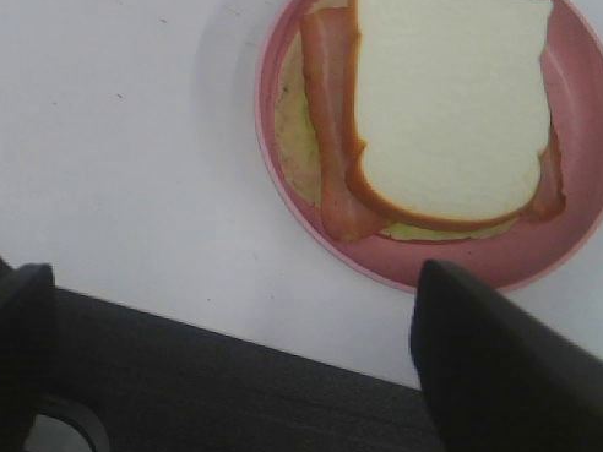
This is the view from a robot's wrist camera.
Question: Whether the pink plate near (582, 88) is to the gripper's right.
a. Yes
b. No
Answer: a. Yes

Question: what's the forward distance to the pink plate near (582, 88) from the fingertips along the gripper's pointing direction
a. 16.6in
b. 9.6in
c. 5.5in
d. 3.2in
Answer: b. 9.6in

